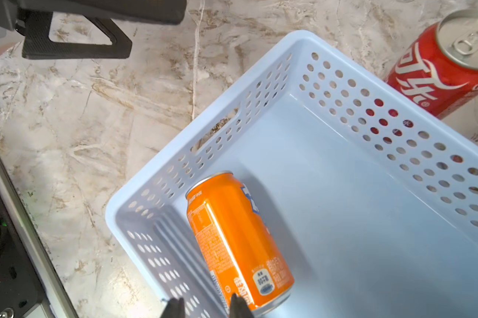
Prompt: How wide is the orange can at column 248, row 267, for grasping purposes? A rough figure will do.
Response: 6 cm

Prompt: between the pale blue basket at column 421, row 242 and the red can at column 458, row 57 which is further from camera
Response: the pale blue basket

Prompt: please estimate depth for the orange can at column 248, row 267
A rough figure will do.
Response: 20 cm

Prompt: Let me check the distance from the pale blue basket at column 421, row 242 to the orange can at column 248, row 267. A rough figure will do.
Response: 19 cm

